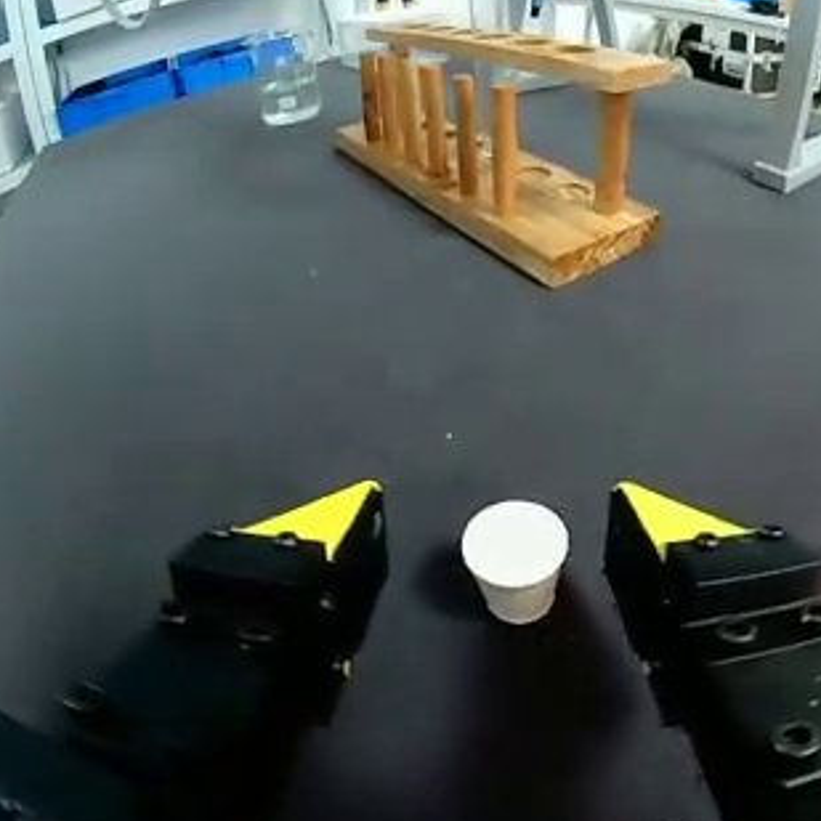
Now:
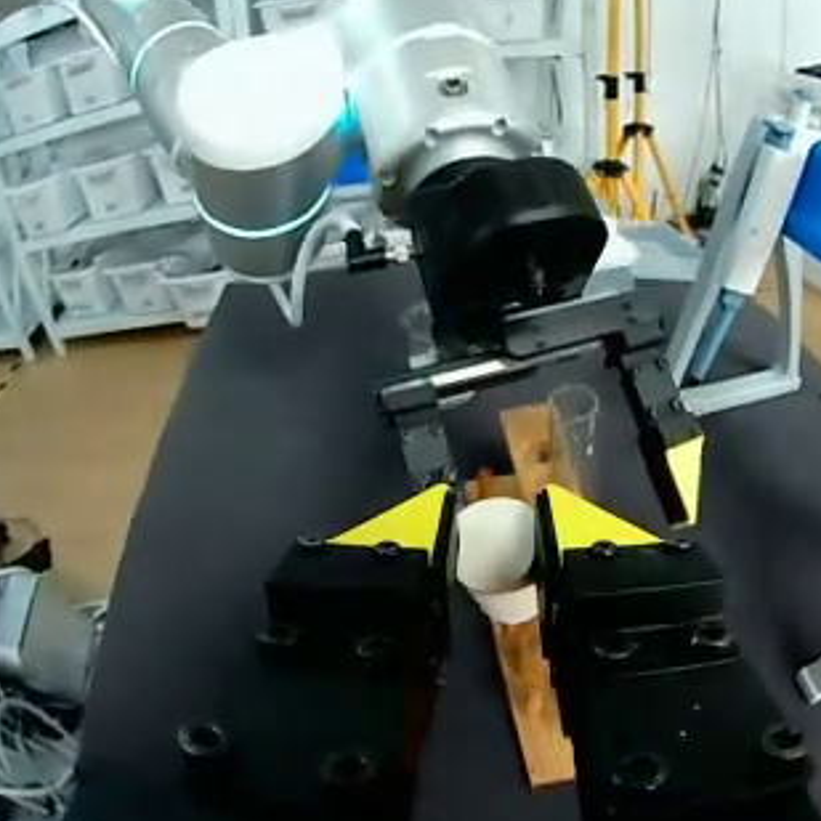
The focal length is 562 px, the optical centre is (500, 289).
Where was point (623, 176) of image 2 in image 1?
hidden
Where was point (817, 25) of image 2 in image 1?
out of view
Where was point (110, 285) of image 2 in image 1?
out of view
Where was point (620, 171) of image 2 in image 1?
hidden
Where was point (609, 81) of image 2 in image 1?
out of view
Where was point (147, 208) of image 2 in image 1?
out of view
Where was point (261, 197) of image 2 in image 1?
out of view
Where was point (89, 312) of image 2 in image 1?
out of view
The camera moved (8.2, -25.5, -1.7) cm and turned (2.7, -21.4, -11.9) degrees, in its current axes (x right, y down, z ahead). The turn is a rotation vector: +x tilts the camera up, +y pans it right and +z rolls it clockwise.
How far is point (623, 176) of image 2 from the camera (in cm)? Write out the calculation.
Match in image 1: hidden, so can't triangulate
Depth ≈ 183.6 cm
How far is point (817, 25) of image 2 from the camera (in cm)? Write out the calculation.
Match in image 1: out of view, so can't triangulate
Depth ≈ 239.4 cm
